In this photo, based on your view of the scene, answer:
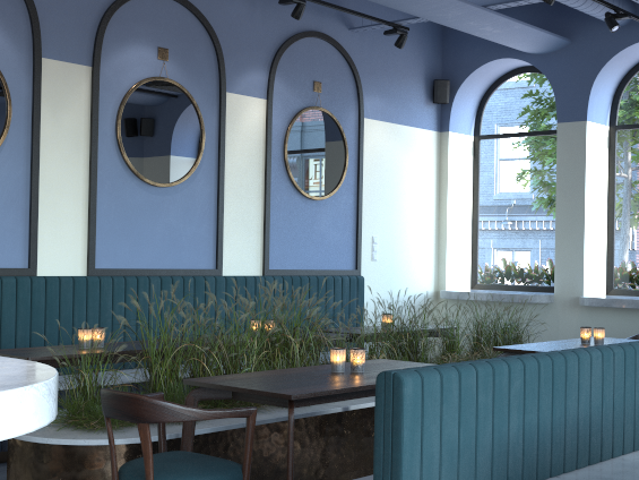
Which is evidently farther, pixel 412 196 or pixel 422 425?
pixel 412 196

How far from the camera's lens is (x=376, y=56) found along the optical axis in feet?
32.4

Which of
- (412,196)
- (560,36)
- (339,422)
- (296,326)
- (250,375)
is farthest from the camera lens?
(412,196)

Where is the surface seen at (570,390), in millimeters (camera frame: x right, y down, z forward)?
(1041, 621, 4106)

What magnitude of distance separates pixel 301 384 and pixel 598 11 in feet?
18.7

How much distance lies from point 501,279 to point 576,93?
7.22ft

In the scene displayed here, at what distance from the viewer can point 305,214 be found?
914 cm

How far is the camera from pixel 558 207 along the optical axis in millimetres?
9695

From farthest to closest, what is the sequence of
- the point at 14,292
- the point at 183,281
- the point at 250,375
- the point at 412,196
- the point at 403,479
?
1. the point at 412,196
2. the point at 183,281
3. the point at 14,292
4. the point at 250,375
5. the point at 403,479

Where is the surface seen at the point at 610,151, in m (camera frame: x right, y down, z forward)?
(2.89, -0.88, 9.85)

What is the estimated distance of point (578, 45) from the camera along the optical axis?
378 inches

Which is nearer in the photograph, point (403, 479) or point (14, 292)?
point (403, 479)

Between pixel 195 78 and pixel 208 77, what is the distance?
5.9 inches

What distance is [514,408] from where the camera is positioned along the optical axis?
3.78 metres

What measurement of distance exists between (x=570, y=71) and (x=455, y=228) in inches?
82.2

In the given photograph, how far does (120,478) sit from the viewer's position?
405 cm

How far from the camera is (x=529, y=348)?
6506 millimetres

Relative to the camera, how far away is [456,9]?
8353 millimetres

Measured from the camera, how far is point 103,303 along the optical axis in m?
7.44

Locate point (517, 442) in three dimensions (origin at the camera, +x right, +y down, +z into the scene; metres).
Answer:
(0.76, 0.77, 3.80)

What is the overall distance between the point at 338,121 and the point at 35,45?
10.4 ft

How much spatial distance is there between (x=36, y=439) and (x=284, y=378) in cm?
116

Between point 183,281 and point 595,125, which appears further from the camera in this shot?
point 595,125
